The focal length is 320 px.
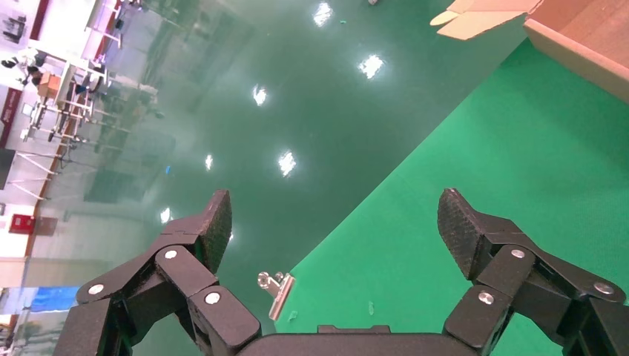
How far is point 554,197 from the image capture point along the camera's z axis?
28.0cm

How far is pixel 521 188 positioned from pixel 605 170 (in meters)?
0.06

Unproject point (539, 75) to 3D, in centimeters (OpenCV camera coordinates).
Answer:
(22.0, -10.5, 31.3)

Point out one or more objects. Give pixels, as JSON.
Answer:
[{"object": "silver clip", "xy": [275, 294]}]

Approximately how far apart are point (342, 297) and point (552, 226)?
0.25m

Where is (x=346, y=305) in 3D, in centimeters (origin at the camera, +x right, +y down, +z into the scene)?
(4.0, 15.9, 41.4)

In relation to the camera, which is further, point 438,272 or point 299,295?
point 299,295

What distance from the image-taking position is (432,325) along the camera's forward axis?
1.086 feet

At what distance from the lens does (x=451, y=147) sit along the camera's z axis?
1.186ft

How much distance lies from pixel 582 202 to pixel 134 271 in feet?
1.06

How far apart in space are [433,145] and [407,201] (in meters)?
0.07

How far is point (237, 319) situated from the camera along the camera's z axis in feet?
0.26

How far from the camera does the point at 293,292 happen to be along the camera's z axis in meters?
0.49

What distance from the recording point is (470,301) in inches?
3.28

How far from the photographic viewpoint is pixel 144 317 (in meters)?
0.10

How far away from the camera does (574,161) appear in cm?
27.6

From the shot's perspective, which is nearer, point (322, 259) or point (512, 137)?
point (512, 137)
